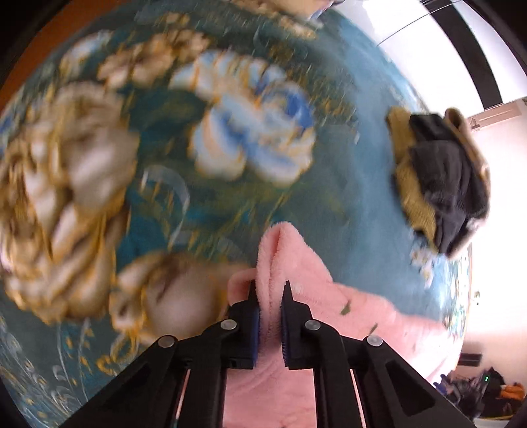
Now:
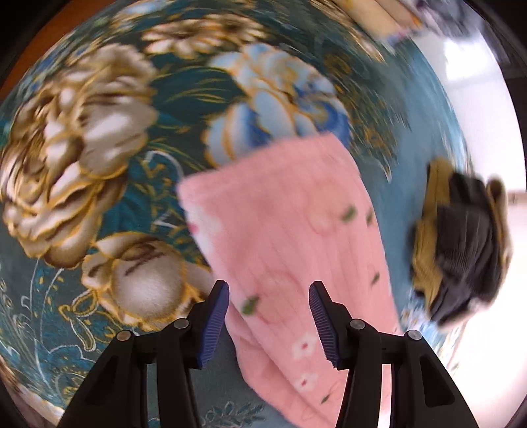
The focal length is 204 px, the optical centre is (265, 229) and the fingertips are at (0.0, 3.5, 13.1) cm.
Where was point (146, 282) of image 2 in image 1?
[180, 302]
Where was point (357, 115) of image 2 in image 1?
[313, 91]
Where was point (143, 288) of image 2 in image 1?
[180, 308]
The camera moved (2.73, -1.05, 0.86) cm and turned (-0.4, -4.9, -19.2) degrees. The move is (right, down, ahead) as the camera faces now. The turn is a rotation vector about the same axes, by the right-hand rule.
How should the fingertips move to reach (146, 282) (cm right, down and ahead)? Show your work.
In image 1: (180, 302)
Lens distortion: too large to triangulate
Depth: about 14.1 cm
Right of the camera: about -9.7 cm
Down from the camera: about 4.3 cm
From the fingertips = (right, down, depth) - fingertips = (-9.7, 4.3, 14.1) - (0.0, 3.5, 13.1) = (-9.7, 0.8, 1.0) cm
Is that point where the fingertips would close? no
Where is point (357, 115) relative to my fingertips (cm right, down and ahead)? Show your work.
In image 1: (313, 91)
Lens distortion: significant, but it mostly cancels in the depth
Corrected for the turn = (313, 91) rotated by (0.4, 4.9, 19.2) degrees = (377, 112)
Disparity in x = 377 - 357 = 20 px
Pixels from centre = 377 - 265 = 112 px
Depth = (focal length * move right - pixels from centre * move ahead) / disparity = (204 * 2.73 - 112 * 0.86) / 20 = (556.92 - 96.32) / 20 = 460.6 / 20 = 23.0 cm
Right of the camera: about 12.7 cm
Down from the camera: about -15.8 cm
From the fingertips = (right, down, depth) - fingertips = (12.7, -15.8, 23.0) - (0.0, 3.5, 13.1) = (12.7, -19.3, 9.9) cm
Is that point where the fingertips would close? no
